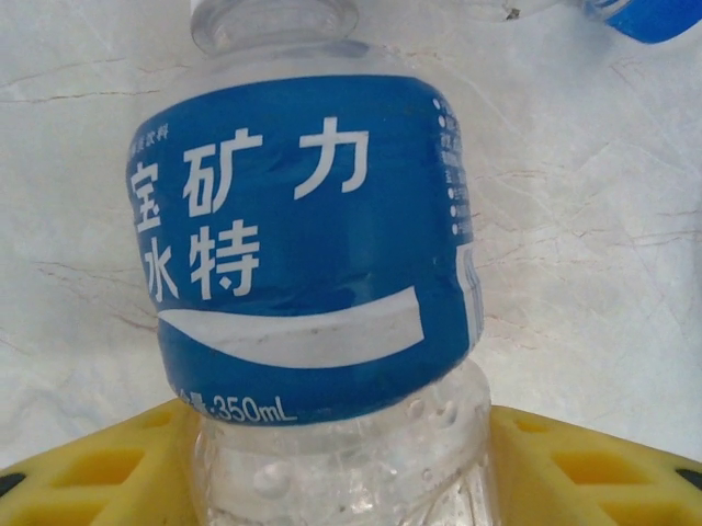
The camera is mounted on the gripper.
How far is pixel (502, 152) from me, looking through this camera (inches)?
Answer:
4.8
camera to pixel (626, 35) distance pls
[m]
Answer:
0.114
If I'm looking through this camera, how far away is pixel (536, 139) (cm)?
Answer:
12.2
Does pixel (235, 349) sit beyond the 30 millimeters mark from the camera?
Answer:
yes
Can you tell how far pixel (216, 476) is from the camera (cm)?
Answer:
7.7
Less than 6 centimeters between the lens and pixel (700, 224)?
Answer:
no
